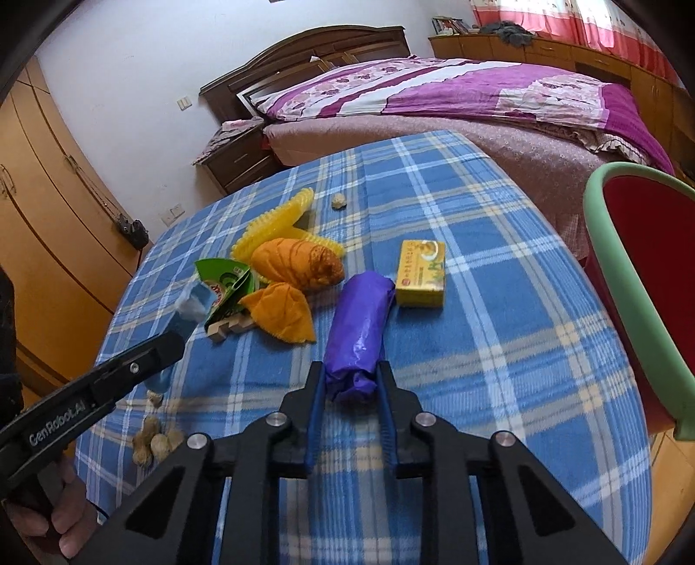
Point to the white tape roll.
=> No white tape roll in view
What's the depth to the spot at (x=138, y=374)?
=> About 10.3 centimeters
Where in the image do you see the purple plastic-wrapped roll, and how far from the camera (in centimeters)?
=> (x=357, y=337), 12.0 centimeters
